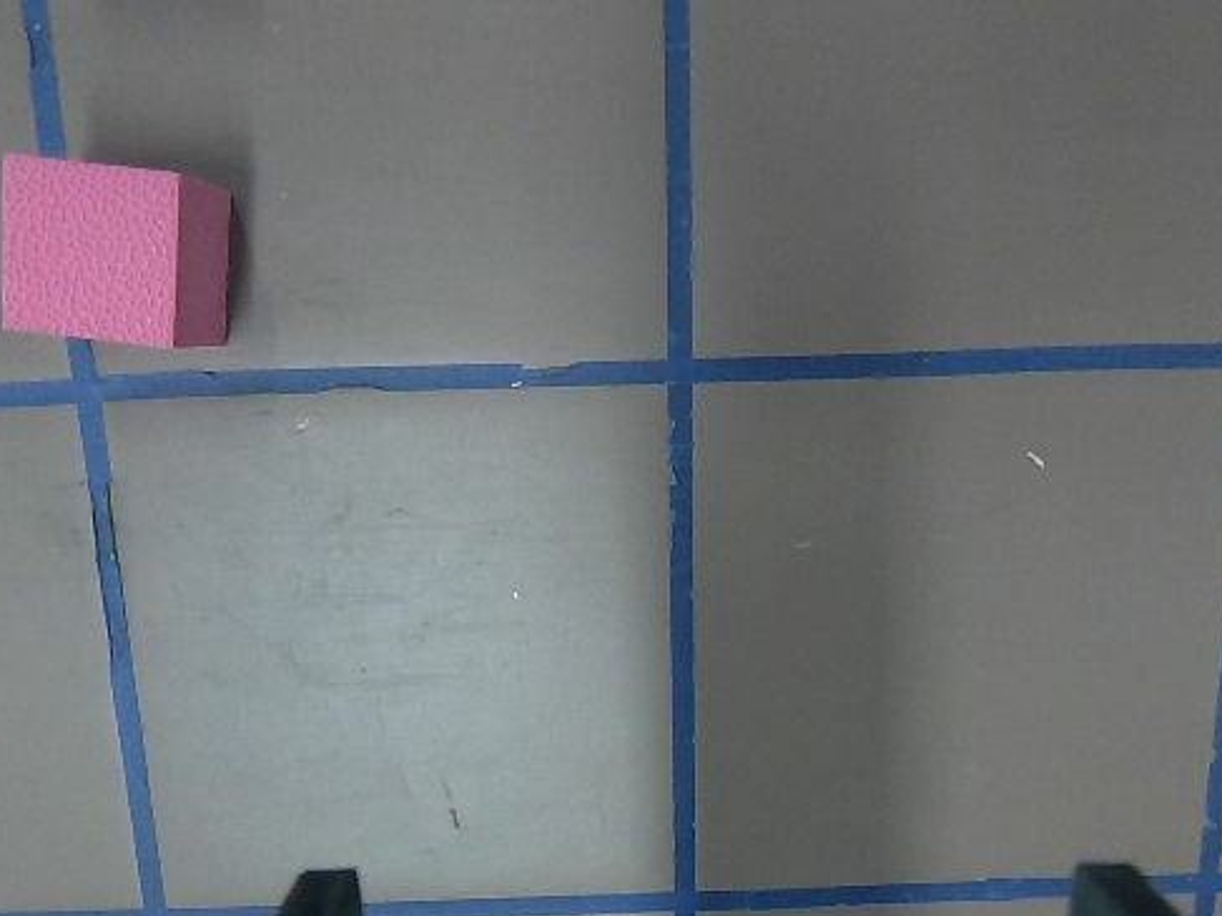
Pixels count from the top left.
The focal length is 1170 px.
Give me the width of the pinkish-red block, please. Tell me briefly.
The pinkish-red block: about 8.0 centimeters.
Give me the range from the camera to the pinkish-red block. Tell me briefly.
40.6 centimeters or so.
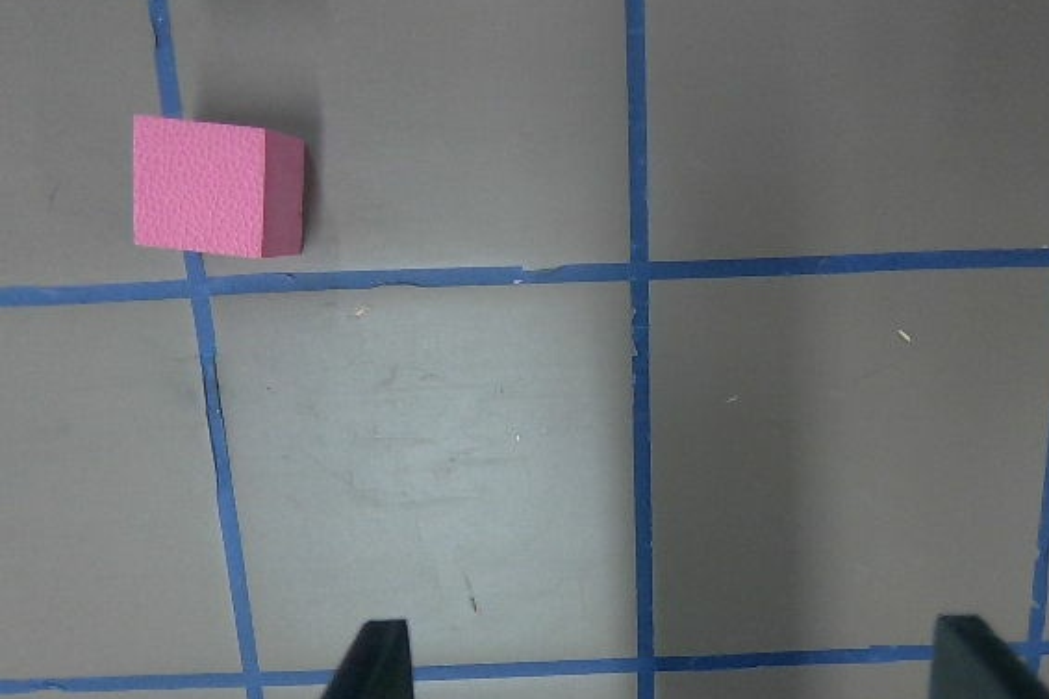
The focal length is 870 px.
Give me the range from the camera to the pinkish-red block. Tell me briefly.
40.3 centimeters or so.
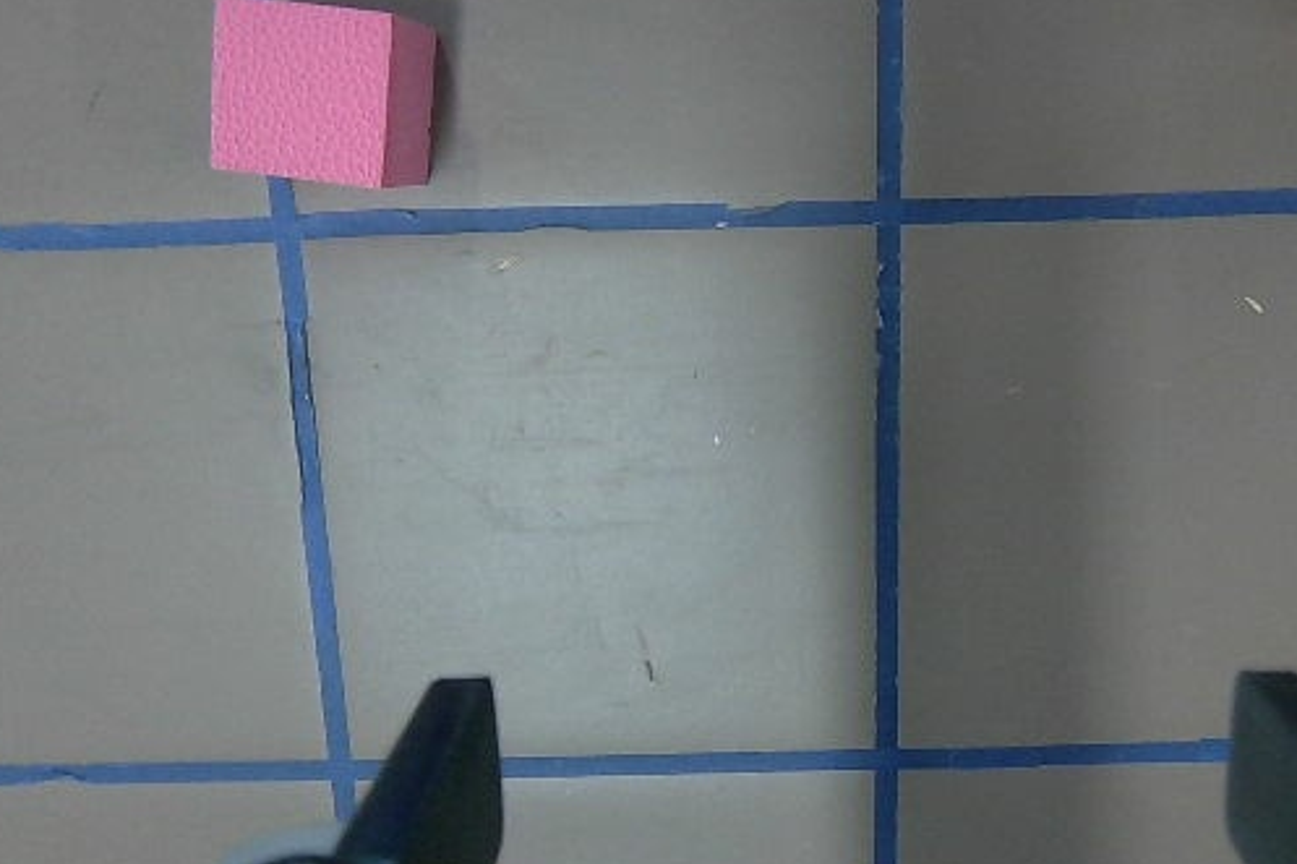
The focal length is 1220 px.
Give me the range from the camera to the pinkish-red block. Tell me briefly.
41.8 centimeters or so.
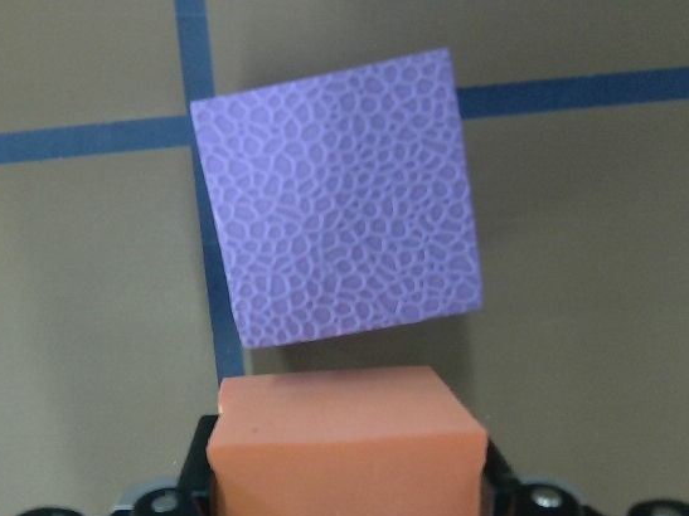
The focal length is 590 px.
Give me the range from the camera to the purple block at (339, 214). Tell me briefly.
13.6 centimeters or so.
